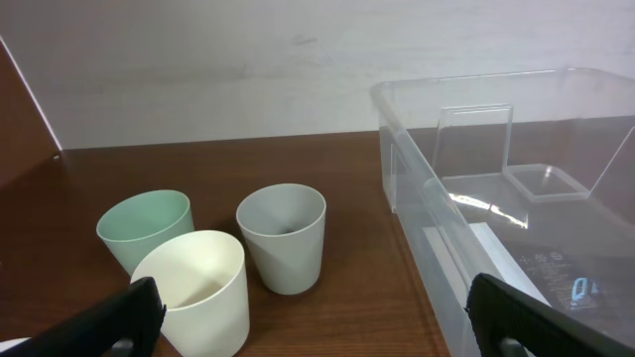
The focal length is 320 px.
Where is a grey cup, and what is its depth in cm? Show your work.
Location: (281, 213)
Opposite edges: (271, 187), (311, 285)
Span in the image = √((311 - 271)² + (285 - 187)²) = 106 px
Actual span ≈ 9.9 cm
Depth = focal length · actual span / span in the image = 320 · 9.9 / 106 = 29.9 cm
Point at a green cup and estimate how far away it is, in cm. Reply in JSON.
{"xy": [151, 218], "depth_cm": 32.4}
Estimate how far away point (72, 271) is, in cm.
35.0
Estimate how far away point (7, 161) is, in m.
0.55
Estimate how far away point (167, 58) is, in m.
0.57
